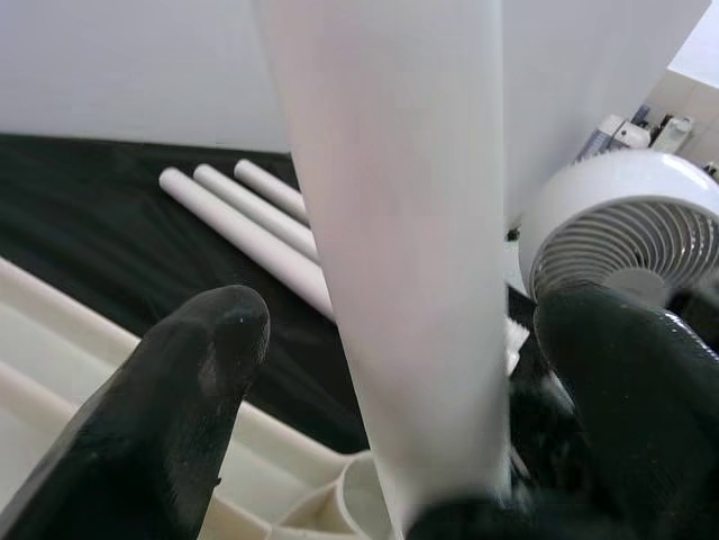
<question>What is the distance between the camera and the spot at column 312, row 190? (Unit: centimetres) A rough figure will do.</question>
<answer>Approx. 8 centimetres.</answer>
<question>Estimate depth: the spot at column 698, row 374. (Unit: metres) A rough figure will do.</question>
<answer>Approx. 0.06 metres.</answer>
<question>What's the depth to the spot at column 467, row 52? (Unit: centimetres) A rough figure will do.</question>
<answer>Approx. 6 centimetres.</answer>
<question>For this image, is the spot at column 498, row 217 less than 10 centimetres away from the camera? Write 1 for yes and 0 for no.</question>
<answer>1</answer>
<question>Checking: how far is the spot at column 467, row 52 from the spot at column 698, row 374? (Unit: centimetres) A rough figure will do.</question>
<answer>Approx. 6 centimetres.</answer>
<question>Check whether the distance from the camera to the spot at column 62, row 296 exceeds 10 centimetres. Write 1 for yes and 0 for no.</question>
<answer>1</answer>
